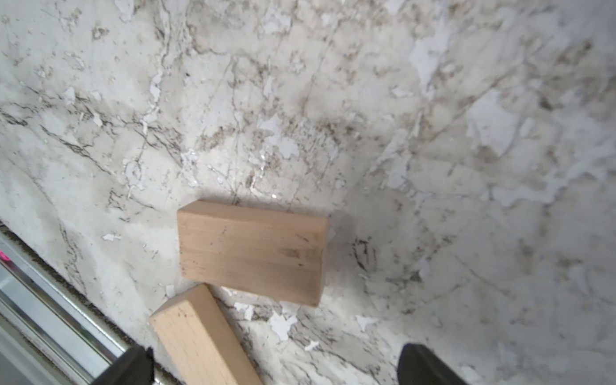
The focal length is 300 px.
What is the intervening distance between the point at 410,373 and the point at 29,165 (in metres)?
0.198

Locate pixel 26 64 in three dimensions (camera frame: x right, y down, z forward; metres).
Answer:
(-0.138, -0.058, 0.128)

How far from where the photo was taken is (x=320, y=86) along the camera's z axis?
104mm

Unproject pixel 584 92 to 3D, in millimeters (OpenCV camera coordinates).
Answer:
(73, -25, 91)

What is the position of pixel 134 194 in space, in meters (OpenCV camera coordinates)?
(-0.083, 0.001, 0.132)

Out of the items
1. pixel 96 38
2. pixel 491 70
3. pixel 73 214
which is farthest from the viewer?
pixel 73 214

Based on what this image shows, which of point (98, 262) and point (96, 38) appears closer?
point (96, 38)

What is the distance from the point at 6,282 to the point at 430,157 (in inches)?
9.88

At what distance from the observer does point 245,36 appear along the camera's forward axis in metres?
0.105

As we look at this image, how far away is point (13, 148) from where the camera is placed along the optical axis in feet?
0.471

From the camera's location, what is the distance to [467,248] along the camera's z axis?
10.7 centimetres

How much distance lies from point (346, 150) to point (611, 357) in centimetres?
10.2

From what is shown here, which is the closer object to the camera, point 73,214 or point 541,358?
point 541,358

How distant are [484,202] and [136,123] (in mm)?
136

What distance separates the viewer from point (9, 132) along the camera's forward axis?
0.141 metres

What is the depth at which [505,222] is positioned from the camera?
103 millimetres

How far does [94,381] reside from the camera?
0.071m

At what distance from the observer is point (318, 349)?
0.424ft

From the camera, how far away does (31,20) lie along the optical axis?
122mm

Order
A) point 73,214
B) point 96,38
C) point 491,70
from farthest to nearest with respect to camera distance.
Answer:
point 73,214 → point 96,38 → point 491,70

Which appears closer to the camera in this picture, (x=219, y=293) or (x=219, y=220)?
(x=219, y=220)

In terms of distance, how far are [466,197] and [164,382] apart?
170 millimetres

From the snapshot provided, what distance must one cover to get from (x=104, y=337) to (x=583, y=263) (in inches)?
8.45
